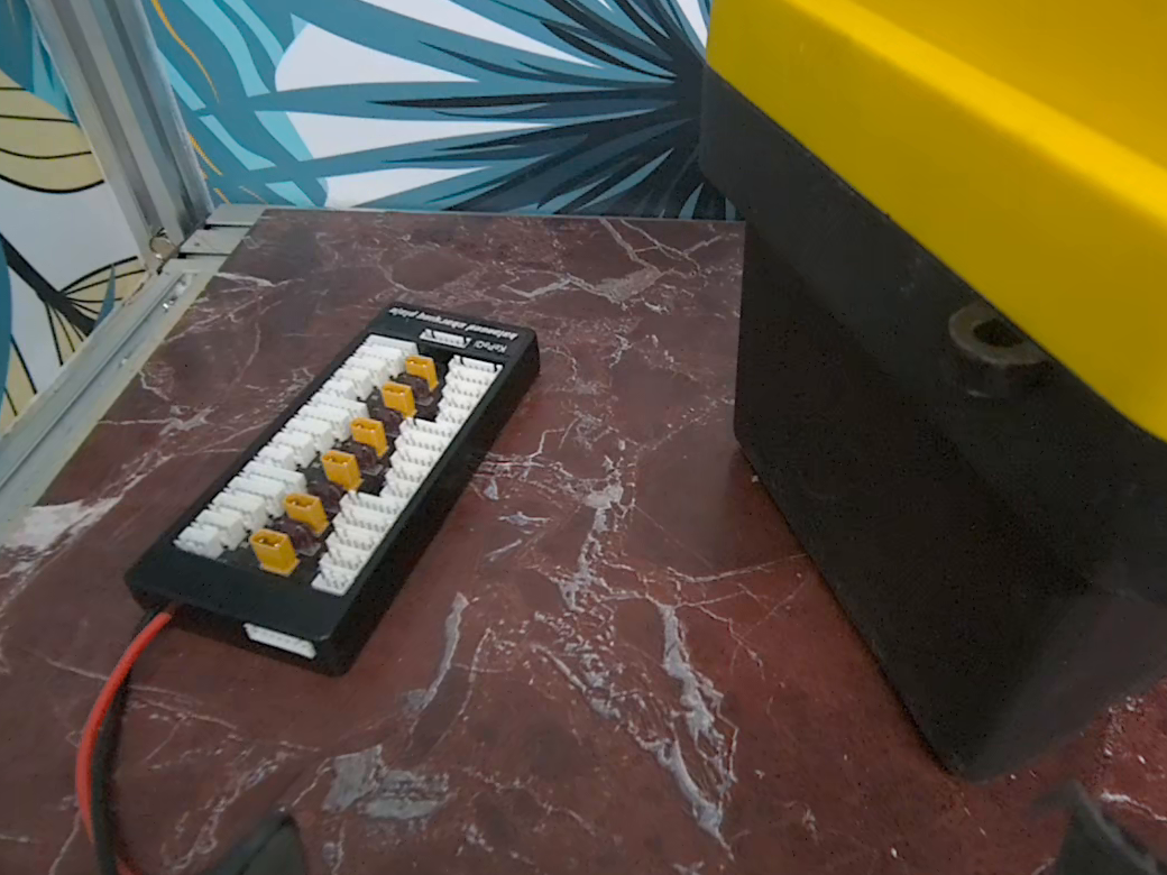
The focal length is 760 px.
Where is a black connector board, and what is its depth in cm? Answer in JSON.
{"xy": [295, 547], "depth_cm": 22.8}
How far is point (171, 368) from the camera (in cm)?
30.9
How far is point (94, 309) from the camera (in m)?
0.401
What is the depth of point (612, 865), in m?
0.183
